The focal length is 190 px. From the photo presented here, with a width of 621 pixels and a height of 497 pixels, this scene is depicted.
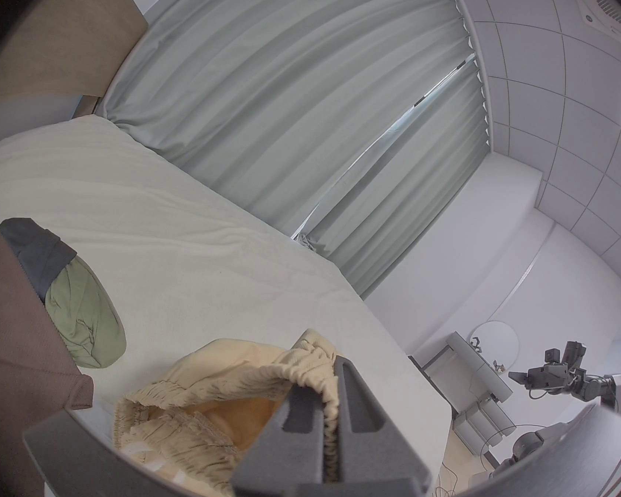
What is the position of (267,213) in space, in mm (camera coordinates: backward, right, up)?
(-1264, -286, 232)

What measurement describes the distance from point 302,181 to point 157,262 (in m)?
1.027

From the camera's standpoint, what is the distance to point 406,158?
1.362m

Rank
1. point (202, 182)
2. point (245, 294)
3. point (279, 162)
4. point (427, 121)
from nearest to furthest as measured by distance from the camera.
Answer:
point (245, 294) → point (202, 182) → point (279, 162) → point (427, 121)

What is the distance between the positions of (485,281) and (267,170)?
9.062ft

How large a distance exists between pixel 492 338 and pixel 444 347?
652 millimetres

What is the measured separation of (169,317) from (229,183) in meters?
0.952

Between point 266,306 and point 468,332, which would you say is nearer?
point 266,306

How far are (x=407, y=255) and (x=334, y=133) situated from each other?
5.441ft

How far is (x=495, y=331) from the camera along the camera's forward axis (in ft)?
5.233

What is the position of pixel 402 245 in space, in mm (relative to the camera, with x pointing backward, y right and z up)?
(-2003, 1027, 41)

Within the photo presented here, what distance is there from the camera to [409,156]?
4.454 ft

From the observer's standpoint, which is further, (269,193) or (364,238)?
(364,238)

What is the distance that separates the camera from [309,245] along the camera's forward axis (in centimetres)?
152.9

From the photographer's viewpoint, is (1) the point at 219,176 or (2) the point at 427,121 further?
(2) the point at 427,121

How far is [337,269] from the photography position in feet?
5.519

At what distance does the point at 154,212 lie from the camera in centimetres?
44.9

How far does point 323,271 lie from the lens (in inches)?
50.43

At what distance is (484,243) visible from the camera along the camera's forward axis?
5.467 ft

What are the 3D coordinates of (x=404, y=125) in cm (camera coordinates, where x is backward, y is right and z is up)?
(-121.6, 69.8, 95.1)

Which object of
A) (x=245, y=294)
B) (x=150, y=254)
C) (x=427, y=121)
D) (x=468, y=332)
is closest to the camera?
(x=150, y=254)

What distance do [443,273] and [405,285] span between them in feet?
1.568

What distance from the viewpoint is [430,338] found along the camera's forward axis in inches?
80.04
